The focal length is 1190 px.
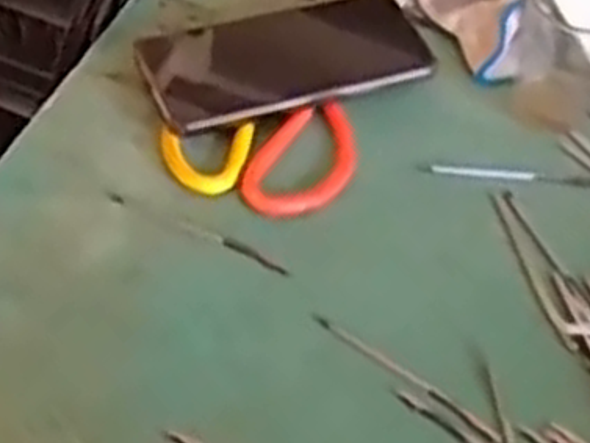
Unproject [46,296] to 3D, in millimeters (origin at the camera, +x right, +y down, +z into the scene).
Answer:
(-121, 36, 579)

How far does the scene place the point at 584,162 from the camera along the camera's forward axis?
679 millimetres

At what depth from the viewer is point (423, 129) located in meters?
0.676

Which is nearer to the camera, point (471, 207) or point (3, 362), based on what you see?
point (3, 362)

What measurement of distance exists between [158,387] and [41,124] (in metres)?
0.177

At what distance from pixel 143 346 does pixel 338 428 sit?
10.0cm

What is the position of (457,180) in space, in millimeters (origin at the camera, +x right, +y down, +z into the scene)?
(90, -22, 655)

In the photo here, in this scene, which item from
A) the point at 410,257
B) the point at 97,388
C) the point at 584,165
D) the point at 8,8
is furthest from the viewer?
the point at 8,8

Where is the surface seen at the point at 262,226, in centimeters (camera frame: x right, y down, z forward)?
(-1.7, 0.2, 62.3)

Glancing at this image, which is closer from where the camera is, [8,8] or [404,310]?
[404,310]

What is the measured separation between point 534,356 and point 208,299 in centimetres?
16.0

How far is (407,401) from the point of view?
55.7 centimetres

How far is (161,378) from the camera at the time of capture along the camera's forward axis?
555mm

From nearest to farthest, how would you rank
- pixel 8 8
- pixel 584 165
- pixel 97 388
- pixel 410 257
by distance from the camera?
pixel 97 388, pixel 410 257, pixel 584 165, pixel 8 8

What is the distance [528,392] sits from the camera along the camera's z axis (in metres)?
0.563

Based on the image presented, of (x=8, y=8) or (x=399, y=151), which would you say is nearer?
(x=399, y=151)

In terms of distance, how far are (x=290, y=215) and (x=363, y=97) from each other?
97 mm

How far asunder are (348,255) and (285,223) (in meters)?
0.039

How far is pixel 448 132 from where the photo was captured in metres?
0.677

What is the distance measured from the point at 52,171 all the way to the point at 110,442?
0.522 ft

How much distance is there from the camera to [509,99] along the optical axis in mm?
696

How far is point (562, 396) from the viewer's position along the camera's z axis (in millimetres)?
562

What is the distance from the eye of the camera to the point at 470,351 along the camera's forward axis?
1.897 feet
